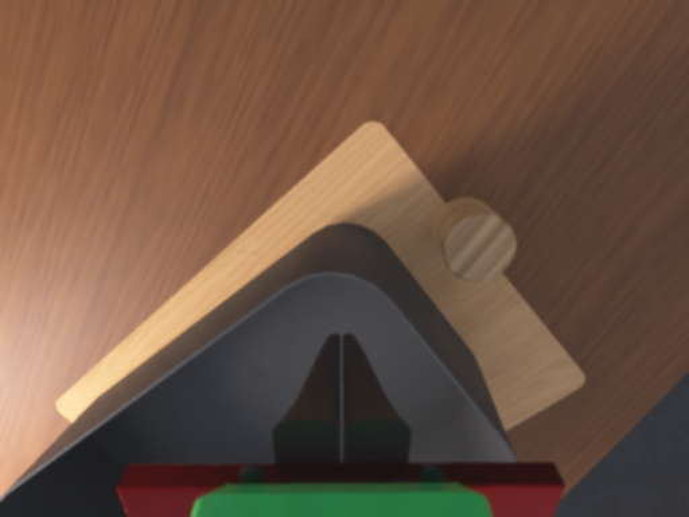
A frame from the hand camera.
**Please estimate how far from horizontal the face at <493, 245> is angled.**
0°

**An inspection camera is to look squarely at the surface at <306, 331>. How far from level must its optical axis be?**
90°

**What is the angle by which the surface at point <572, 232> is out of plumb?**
90°

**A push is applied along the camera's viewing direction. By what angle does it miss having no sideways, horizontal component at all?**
20°

